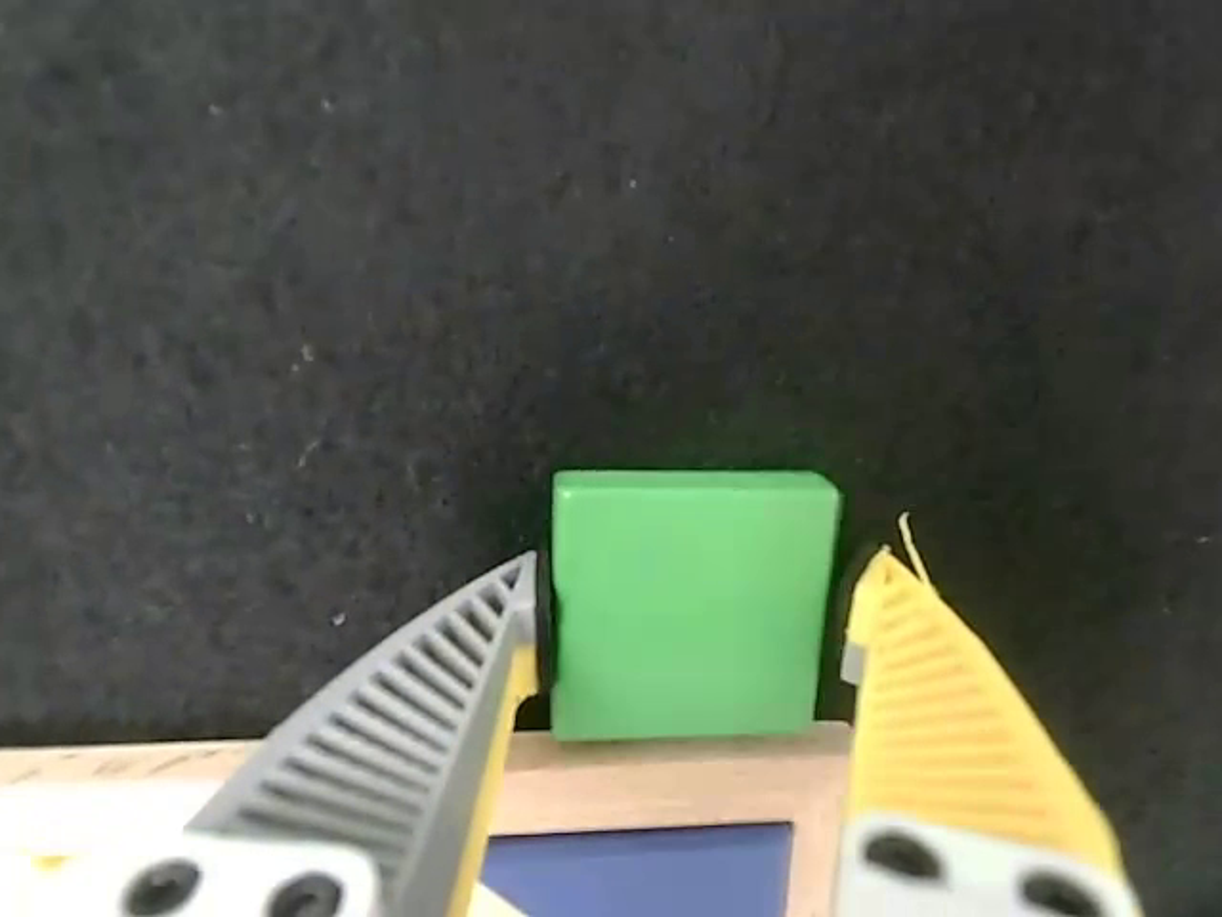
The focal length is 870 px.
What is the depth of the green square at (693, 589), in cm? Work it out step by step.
Physical size: about 3.9 cm
Edges: (693, 470), (693, 738)
Apparent size = 738 - 470 = 268 px
Distance = focal length * physical size / apparent size = 870 * 3.9 / 268 = 12.7 cm
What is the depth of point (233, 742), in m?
0.12
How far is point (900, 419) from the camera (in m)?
0.11
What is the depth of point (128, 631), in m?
0.12
